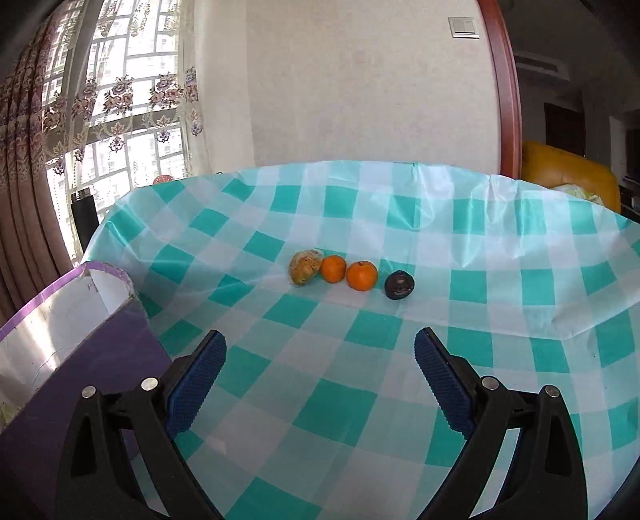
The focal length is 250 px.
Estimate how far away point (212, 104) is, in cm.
82.6
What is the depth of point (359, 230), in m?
0.401
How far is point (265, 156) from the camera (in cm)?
84.8
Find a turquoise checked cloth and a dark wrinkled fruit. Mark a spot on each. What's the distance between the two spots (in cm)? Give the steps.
Turquoise checked cloth: pixel (321, 417), depth ~ 18.2 cm
Dark wrinkled fruit: pixel (399, 284), depth ~ 31.9 cm
Difference across the image ~ 14.8 cm
Depth difference = 31.9 - 18.2 = 13.7 cm
Straight-line distance = sqrt(difference across the image**2 + depth difference**2) = sqrt(14.8**2 + 13.7**2) = 20.2 cm
